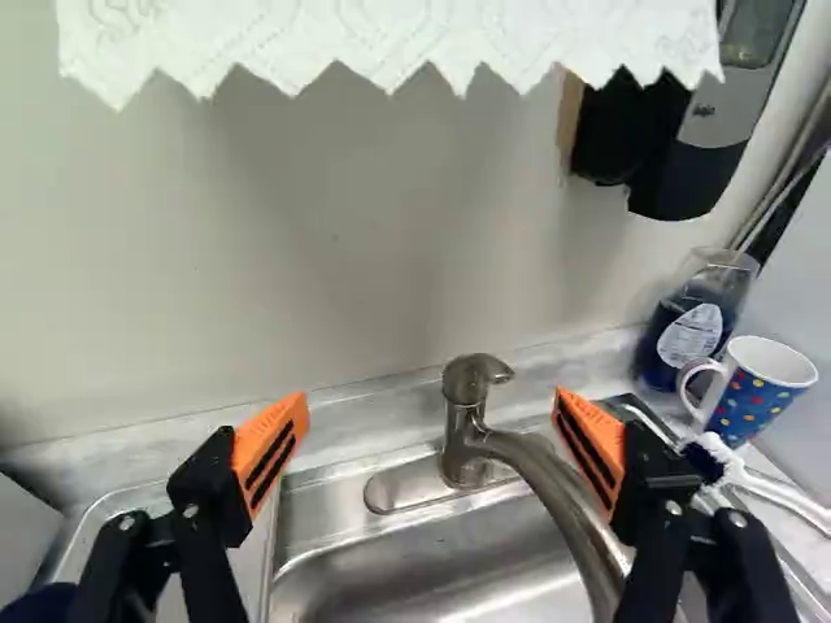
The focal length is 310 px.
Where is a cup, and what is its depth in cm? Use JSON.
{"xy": [760, 375], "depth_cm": 34.1}
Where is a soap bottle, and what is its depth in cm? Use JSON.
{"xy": [694, 318], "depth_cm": 39.5}
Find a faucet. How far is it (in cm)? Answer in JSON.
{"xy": [474, 444], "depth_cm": 30.8}
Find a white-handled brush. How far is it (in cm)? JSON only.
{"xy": [722, 467], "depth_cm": 35.5}
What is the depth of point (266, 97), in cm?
23.5
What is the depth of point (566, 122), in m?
0.297
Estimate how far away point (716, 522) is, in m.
0.101
